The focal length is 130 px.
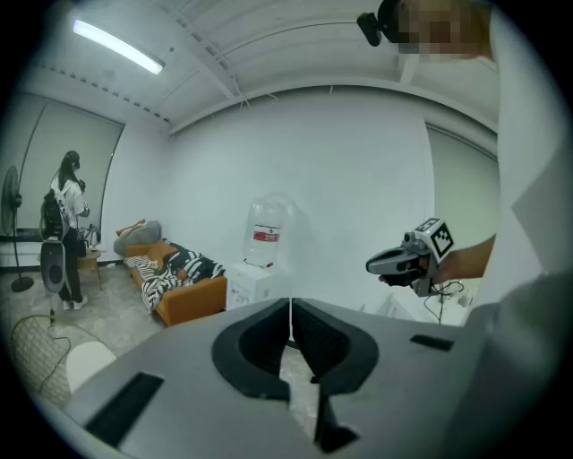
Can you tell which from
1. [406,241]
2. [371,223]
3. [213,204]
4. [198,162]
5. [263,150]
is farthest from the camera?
[198,162]

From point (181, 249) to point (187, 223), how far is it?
1.320ft

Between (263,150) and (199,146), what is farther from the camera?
(199,146)

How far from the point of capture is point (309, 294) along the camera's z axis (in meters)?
1.074

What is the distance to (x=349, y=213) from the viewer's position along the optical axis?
39.43 inches

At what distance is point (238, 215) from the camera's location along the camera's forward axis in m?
1.340

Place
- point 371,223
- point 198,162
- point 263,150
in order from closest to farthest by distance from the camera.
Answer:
point 371,223 → point 263,150 → point 198,162

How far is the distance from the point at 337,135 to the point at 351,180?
1.502ft

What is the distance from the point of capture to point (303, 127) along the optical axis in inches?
45.35

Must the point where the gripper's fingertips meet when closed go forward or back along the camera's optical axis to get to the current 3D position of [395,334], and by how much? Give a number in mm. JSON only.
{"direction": "back", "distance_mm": 69}

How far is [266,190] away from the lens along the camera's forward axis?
124.8cm

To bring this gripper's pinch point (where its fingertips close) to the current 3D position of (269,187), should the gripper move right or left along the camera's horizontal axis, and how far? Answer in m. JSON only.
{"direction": "left", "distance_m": 0.186}

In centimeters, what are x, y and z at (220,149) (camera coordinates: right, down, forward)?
(-88.3, -103.3, 149.5)

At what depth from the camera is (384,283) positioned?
884mm

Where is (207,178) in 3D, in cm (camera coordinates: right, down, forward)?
(-105.9, -65.0, 154.0)

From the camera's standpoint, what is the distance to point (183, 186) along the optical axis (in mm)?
1722

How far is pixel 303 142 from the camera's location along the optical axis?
45.17 inches

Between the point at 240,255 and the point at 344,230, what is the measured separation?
3.303 feet

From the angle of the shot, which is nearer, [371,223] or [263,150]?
[371,223]

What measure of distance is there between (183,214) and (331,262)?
81.48 inches

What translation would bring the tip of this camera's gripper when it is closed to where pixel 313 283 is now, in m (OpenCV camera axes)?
(0.201, 0.406, 0.958)

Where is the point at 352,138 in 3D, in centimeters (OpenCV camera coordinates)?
(56.1, -79.9, 99.8)

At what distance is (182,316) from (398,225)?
1.903 meters

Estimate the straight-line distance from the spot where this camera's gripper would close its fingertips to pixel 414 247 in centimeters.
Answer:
28.8

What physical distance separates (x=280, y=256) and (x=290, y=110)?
1551mm

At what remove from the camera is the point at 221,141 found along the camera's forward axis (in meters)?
1.504
